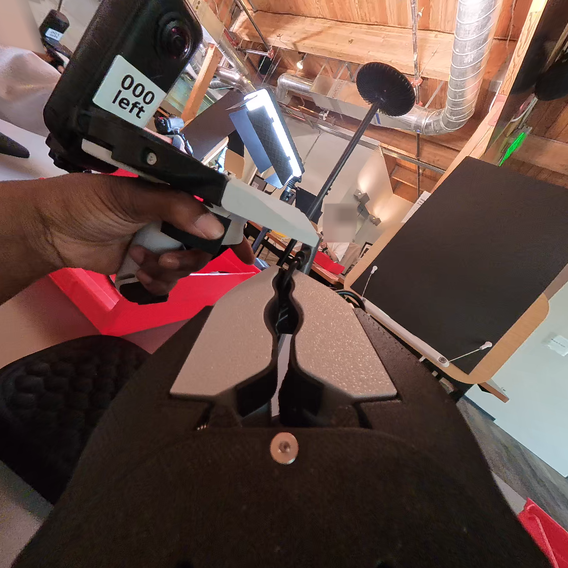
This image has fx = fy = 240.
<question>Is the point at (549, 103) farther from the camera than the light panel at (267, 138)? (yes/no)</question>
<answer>Yes.</answer>
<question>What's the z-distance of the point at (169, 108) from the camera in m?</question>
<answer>4.24 metres.</answer>
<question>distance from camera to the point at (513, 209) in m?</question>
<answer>0.52 metres.</answer>
